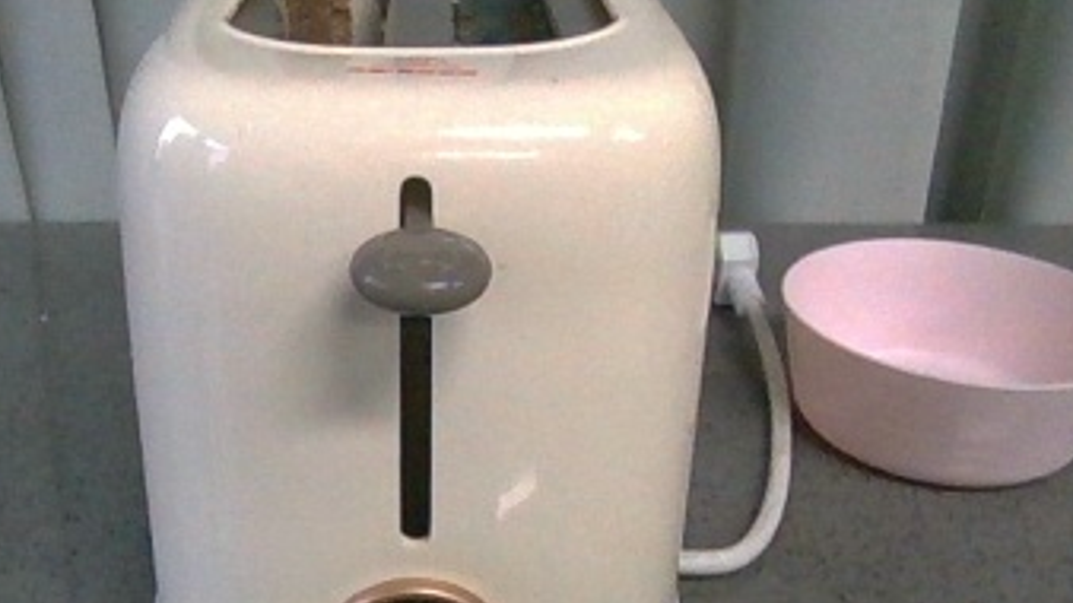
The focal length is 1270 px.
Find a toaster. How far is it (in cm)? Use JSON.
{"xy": [417, 252], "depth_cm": 21.7}
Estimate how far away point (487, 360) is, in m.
0.25
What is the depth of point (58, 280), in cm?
55.6
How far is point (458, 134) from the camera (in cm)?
23.2
